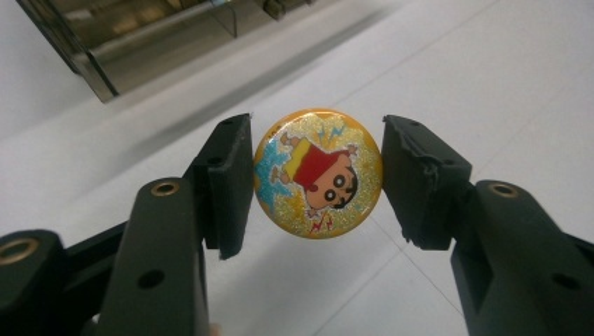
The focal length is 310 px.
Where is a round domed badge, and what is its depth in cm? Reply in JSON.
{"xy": [318, 157], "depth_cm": 9.4}
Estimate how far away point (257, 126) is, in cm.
19.0
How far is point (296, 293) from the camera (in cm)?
14.7
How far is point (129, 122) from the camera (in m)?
0.184
